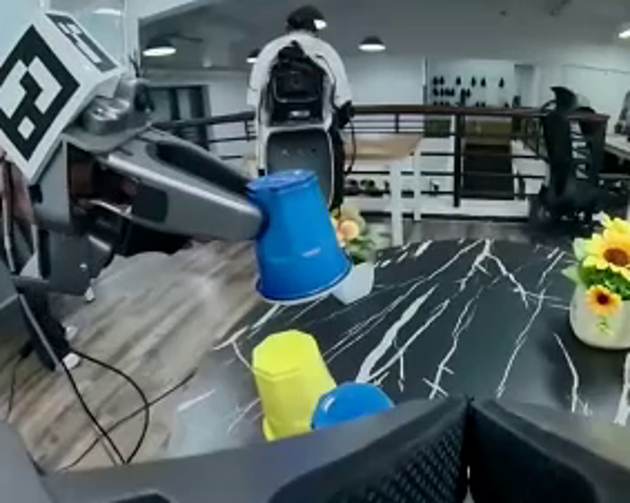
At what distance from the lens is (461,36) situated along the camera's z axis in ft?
12.960

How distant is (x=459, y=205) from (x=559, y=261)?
8.651 ft

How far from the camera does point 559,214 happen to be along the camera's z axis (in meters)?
1.919

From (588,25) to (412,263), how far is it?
5.450m

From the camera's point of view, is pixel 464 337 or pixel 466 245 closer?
pixel 464 337

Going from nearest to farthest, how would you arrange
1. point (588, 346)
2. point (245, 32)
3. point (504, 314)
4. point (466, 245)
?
point (588, 346) < point (504, 314) < point (466, 245) < point (245, 32)

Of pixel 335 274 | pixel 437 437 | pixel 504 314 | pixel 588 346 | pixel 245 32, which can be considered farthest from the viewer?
pixel 245 32

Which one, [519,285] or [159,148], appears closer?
[159,148]

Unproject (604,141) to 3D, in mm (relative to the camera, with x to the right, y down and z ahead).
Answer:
(2354, -963, 2008)

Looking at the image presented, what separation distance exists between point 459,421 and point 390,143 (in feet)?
7.905

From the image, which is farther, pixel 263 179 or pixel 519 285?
pixel 519 285

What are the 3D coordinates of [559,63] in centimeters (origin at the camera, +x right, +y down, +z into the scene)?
(330.4, -283.4, 352.4)

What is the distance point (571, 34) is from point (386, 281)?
5365 millimetres

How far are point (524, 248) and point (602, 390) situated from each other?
0.420 m

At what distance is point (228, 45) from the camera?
5130mm

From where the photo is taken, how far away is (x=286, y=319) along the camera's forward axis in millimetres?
577

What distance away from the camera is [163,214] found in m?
0.207

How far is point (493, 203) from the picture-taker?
2.958 meters

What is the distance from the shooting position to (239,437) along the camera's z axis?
38.3cm

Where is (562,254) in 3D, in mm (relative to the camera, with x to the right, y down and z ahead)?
(513, 14, 580)

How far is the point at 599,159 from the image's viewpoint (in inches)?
79.78

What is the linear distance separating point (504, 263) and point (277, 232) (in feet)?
1.775

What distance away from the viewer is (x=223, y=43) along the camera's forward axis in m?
5.144
